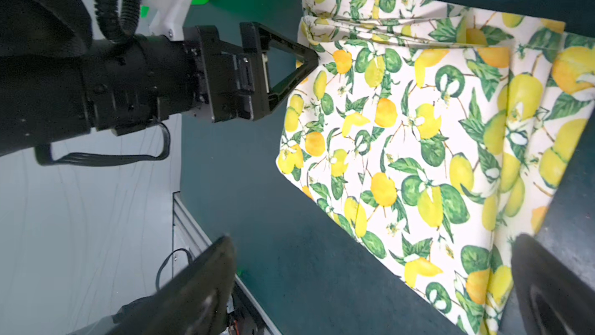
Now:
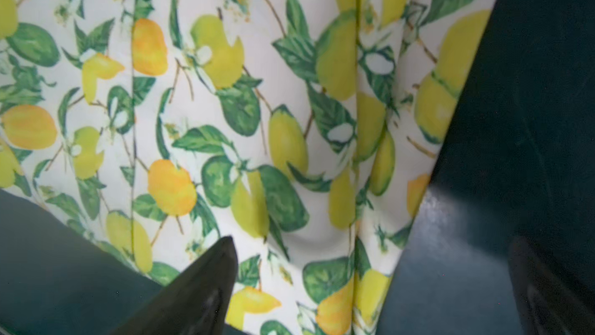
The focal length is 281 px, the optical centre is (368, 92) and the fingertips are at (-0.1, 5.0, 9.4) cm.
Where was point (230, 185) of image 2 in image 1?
[418, 193]
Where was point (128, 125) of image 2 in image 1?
[366, 151]
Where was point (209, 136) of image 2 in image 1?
[410, 163]
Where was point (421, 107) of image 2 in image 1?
[543, 165]
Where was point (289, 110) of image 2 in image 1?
[464, 155]
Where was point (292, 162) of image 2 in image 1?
[463, 184]
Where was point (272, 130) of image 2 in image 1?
[452, 165]
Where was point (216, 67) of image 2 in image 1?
[424, 128]
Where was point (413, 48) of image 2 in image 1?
[539, 131]
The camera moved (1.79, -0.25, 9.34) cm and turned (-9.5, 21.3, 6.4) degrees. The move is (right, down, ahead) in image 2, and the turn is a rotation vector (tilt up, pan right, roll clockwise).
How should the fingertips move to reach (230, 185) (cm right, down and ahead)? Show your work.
In image 1: (418, 193)
Lens distortion: small
With the camera's turn undone = (418, 193) rotated by (9.5, -21.3, -6.4) degrees = (320, 142)
Disparity in x = 320 - 230 = 90 px
Pixels from centre = 320 - 368 = -48 px
Depth = (focal length * move right - pixels from centre * move ahead) / disparity = (281 * 1.79 - (-48) * 9.34) / 90 = (502.99 - (-448.32)) / 90 = 951.31 / 90 = 10.6 cm
Right of the camera: about -5.2 cm
Down from the camera: about 3.3 cm
Offset = (right, down, depth) - fingertips = (-5.2, 3.3, 10.6) - (-0.1, 5.0, 9.4) = (-5.1, -1.7, 1.2) cm
Between the fingers? no
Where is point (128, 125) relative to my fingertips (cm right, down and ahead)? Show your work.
In image 1: (366, 151)
Lens distortion: small
With the camera's turn undone = (366, 151) rotated by (9.5, -21.3, -6.4) degrees = (262, 112)
Disparity in x = 262 - 128 = 134 px
Pixels from centre = 262 - 368 = -106 px
Depth = (focal length * move right - pixels from centre * move ahead) / disparity = (281 * 1.79 - (-106) * 9.34) / 134 = (502.99 - (-990.04)) / 134 = 1493.03 / 134 = 11.1 cm
Right of the camera: about -9.6 cm
Down from the camera: about 1.2 cm
Offset = (right, down, depth) - fingertips = (-9.6, 1.2, 11.1) - (-0.1, 5.0, 9.4) = (-9.5, -3.8, 1.7) cm
Between the fingers? no
